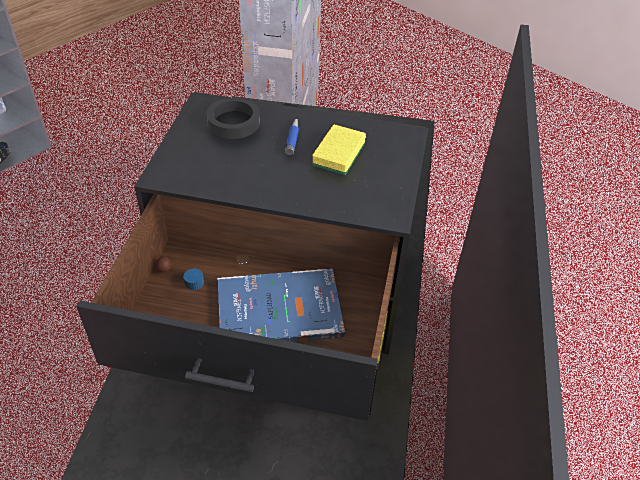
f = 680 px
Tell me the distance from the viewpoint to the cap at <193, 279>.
1.23 m
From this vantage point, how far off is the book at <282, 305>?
1.20 m
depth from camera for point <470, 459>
1.53 m
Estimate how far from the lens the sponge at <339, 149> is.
1.23 m
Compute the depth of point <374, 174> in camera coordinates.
1.22 m
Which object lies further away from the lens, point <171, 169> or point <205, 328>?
Point <171, 169>
